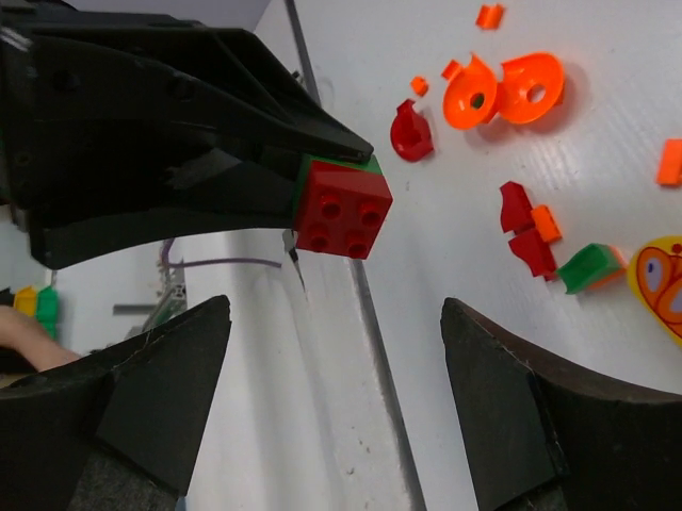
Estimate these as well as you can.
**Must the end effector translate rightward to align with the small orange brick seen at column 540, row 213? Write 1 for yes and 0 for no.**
1

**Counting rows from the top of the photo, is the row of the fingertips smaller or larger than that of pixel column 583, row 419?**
smaller

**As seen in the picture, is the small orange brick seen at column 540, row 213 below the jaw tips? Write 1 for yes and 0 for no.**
0

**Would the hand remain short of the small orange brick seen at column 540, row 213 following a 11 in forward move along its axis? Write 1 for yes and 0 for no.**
0

